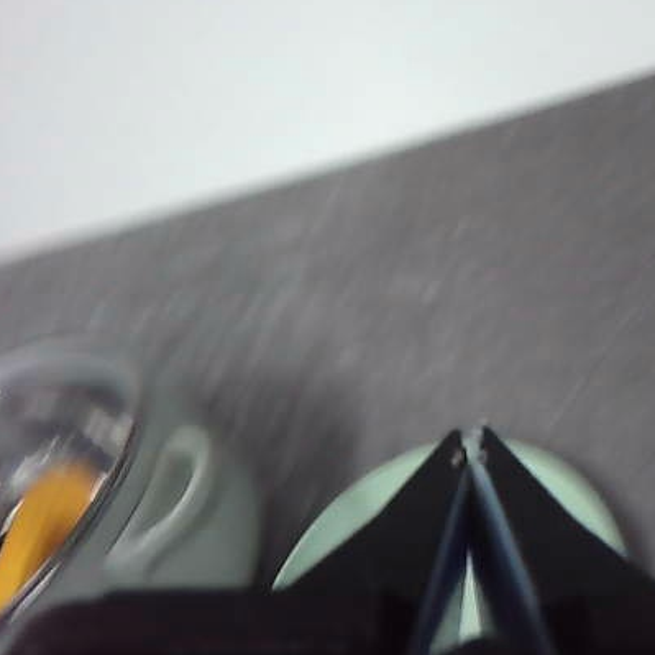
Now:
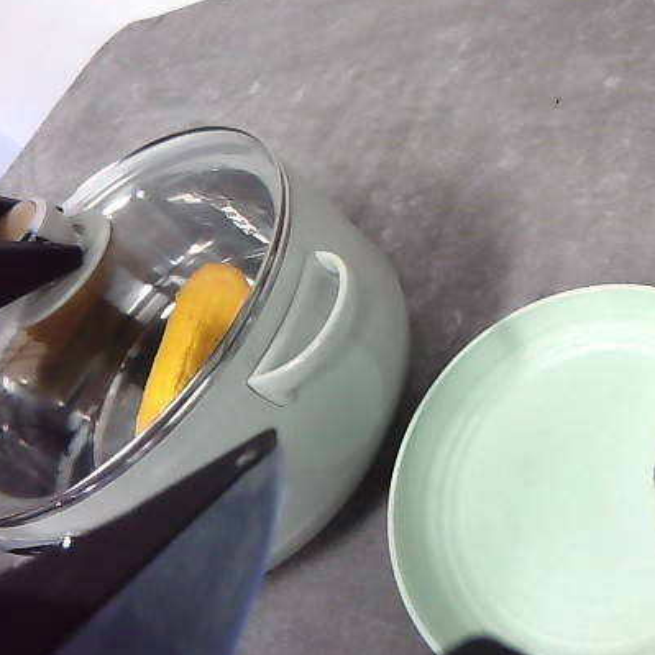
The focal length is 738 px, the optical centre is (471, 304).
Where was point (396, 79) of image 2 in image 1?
[237, 304]
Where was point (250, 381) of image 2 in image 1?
[109, 560]
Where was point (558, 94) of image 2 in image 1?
[387, 305]
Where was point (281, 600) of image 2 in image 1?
out of view
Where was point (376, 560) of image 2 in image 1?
out of view
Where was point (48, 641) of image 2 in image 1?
on the gripper
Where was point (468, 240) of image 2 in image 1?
[314, 433]
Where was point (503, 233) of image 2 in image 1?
[346, 423]
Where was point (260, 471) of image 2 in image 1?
on the gripper
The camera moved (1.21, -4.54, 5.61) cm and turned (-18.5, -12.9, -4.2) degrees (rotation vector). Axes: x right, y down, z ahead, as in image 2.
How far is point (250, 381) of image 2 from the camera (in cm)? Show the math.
In image 1: (109, 560)
Lens distortion: small
Without the rotation = (109, 560) rotated by (18.5, 12.9, 4.2) degrees = (303, 284)
Shift in y = 284 - 381 = -97 px
Pixels from centre = 284 - 304 = -20 px
Depth = (focal length · move down - pixels from centre · move ahead) / shift = (738 · (-4.54) - (-20) · 5.61) / (-97) = (-3350.52 - (-112.2)) / (-97) = -3238.32 / (-97) = 33.4 cm
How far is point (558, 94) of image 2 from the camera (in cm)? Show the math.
In image 1: (387, 305)
Lens distortion: small
Without the rotation = (387, 305) rotated by (18.5, 12.9, 4.2) degrees = (565, 57)
Shift in y = 57 - 94 = -37 px
Pixels from centre = 57 - 304 = -247 px
Depth = (focal length · move down - pixels from centre · move ahead) / shift = (738 · (-4.54) - (-247) · 5.61) / (-37) = (-3350.52 - (-1385.67)) / (-37) = -1964.85 / (-37) = 53.1 cm
